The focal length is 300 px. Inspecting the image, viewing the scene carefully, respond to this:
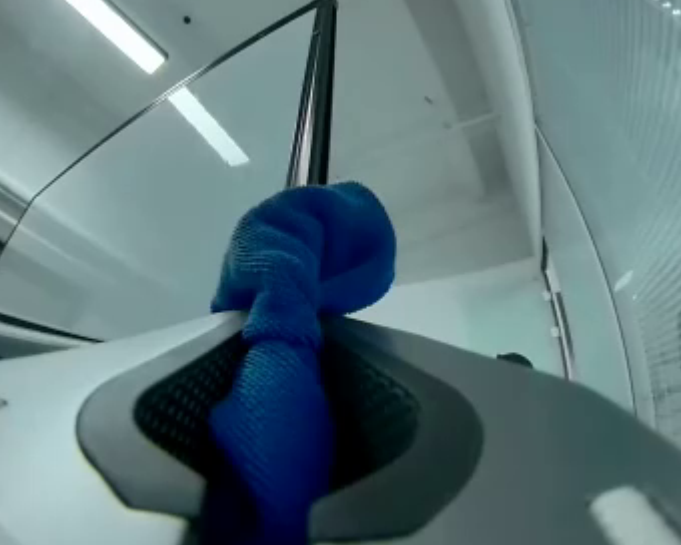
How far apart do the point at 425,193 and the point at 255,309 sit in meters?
2.627

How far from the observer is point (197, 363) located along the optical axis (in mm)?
78

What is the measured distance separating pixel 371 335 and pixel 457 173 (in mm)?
2516

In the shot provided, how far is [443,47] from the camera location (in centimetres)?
138.7

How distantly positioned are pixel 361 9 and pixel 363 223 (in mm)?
1746

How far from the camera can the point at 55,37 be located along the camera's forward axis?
3.532 ft

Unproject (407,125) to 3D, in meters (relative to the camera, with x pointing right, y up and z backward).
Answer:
(0.488, 0.980, -1.900)

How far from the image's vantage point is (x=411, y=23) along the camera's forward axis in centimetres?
127.2

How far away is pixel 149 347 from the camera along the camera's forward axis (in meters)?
0.077

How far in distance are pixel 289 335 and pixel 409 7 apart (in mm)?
1807

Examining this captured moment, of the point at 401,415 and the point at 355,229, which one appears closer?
the point at 401,415

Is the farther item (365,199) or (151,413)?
(365,199)

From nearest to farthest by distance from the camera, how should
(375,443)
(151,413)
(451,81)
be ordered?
(151,413) < (375,443) < (451,81)

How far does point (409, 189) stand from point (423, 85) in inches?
38.01

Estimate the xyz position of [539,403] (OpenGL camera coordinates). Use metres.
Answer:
(0.044, -0.032, -0.065)

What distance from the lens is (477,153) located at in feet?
6.912

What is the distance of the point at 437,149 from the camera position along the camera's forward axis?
6.830ft

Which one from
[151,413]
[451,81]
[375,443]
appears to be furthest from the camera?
[451,81]

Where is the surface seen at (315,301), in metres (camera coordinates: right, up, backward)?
(-0.008, -0.010, -0.106)

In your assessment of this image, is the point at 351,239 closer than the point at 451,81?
Yes

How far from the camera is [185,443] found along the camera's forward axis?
78mm

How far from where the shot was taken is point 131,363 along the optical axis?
69 mm
